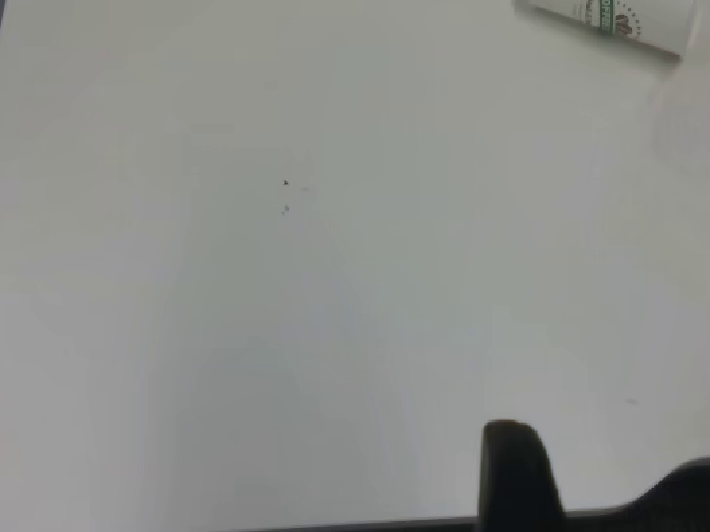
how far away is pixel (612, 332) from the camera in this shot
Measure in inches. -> 19.8
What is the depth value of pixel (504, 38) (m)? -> 0.618
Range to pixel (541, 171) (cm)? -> 56.2
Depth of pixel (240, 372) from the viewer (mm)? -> 503
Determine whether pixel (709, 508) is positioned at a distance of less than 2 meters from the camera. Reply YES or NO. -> YES.
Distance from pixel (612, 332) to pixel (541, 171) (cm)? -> 12.4
